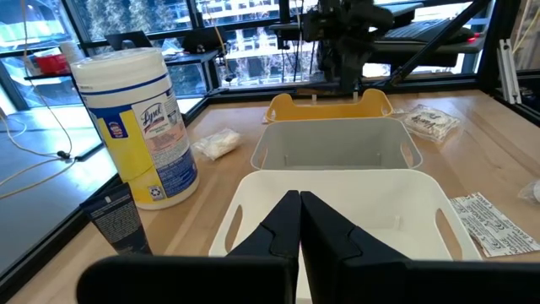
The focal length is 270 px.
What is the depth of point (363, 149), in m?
0.41
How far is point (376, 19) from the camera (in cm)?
38.0
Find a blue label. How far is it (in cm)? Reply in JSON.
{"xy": [177, 173], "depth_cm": 39.4}
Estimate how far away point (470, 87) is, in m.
0.67
